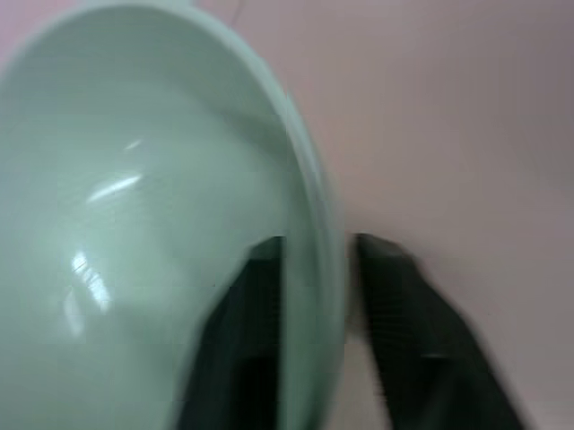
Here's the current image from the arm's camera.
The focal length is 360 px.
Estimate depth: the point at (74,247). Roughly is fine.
140 millimetres
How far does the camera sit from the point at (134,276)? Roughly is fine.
134 millimetres
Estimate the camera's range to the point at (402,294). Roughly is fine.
71 millimetres
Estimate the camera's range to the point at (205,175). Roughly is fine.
117 millimetres
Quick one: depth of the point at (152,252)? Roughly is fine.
132 millimetres
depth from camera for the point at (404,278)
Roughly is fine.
74 millimetres
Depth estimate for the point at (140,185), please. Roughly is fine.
131 millimetres
